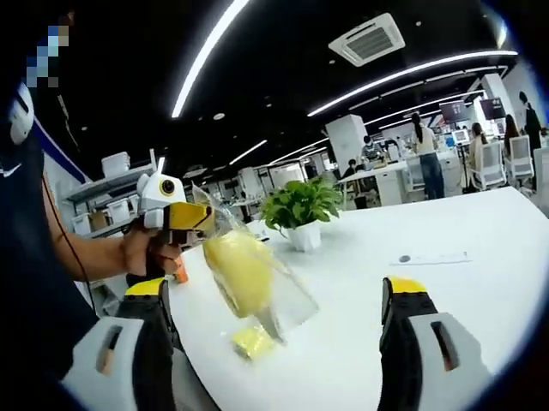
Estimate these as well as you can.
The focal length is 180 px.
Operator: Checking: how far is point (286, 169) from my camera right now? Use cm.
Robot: 628.0 cm
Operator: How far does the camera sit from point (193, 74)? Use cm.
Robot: 171.7 cm
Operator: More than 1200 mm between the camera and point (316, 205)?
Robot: no
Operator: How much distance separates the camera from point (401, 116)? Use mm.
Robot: 5007 mm
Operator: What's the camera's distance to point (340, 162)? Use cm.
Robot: 568.1 cm
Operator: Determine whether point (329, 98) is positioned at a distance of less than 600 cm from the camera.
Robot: yes
